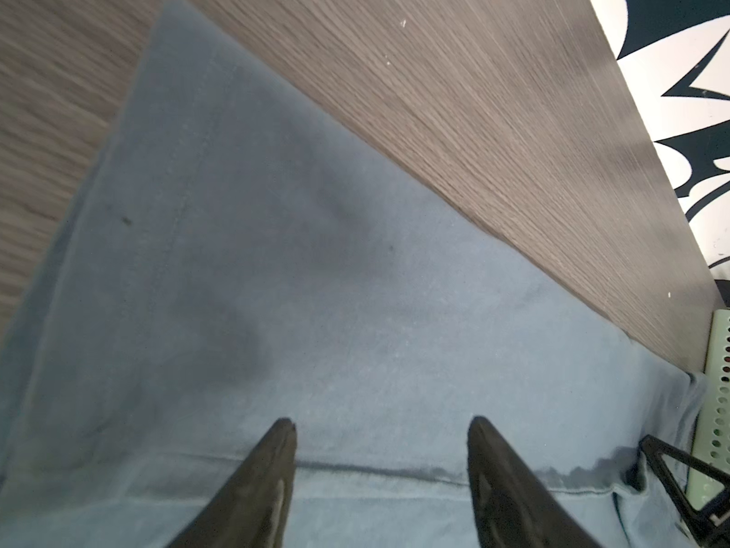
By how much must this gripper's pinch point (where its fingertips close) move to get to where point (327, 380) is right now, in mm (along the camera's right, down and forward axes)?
(-19, -6, 36)

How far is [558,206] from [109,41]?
0.833 feet

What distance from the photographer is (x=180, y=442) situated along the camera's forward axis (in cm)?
10.6

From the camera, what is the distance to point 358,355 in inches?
5.44

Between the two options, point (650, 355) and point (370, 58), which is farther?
point (650, 355)

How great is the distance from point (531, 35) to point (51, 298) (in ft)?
0.886

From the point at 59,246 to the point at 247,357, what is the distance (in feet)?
0.200

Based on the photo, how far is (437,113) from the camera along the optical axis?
15.5 cm

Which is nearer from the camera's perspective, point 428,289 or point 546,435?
point 428,289

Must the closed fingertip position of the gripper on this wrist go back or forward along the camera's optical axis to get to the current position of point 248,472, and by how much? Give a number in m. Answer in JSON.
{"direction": "back", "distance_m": 0.024}

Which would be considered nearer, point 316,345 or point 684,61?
point 316,345

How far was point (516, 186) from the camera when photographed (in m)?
0.192

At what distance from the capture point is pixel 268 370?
119 millimetres

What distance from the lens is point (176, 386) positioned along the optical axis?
0.104 meters

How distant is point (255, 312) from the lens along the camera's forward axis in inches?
4.52

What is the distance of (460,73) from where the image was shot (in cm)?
16.1

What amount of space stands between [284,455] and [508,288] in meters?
0.156

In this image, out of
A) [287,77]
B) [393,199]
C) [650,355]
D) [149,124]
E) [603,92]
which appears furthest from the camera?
[650,355]

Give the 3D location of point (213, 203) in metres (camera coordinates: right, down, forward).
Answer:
(-0.051, -0.022, 0.105)

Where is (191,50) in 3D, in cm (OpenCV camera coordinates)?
(-5.6, -6.8, 9.9)

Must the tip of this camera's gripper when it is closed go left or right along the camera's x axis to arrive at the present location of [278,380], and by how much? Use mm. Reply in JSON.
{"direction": "left", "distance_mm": 37}

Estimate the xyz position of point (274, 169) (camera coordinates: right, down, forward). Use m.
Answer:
(-0.033, -0.037, 0.114)

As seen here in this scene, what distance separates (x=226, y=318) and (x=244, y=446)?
0.148 feet

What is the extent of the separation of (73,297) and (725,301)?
919 mm

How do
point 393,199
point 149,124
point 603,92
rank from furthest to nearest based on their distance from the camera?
point 603,92 > point 393,199 > point 149,124

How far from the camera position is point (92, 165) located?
3.55 inches

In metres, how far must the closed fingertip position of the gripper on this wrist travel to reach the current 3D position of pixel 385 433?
0.057
